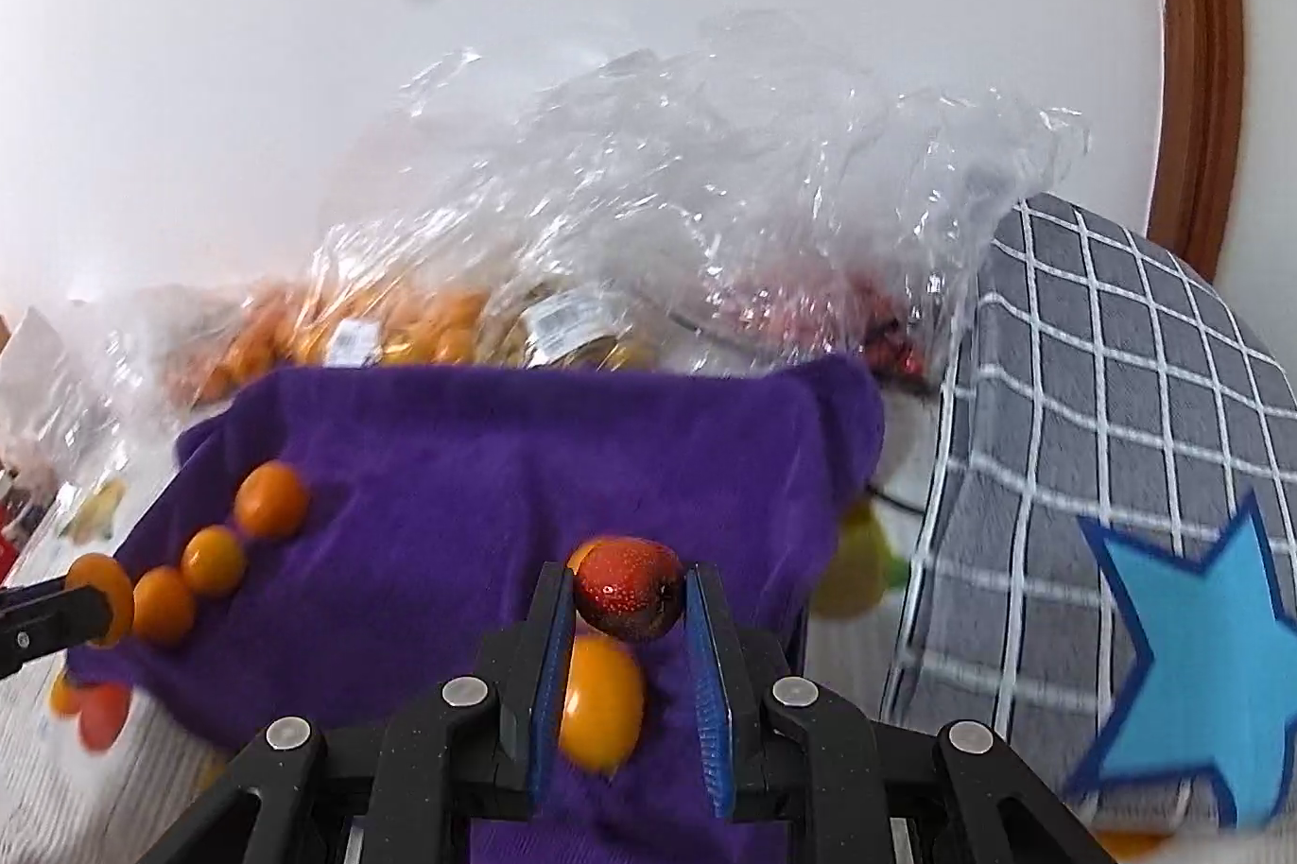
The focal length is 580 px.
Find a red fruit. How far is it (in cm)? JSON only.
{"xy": [626, 580], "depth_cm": 11.3}
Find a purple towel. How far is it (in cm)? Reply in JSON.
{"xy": [447, 482], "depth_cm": 27.8}
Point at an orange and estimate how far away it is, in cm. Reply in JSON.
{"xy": [274, 495], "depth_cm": 24.9}
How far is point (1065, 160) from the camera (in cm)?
22.6
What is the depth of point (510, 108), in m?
0.348
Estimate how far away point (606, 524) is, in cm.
24.5
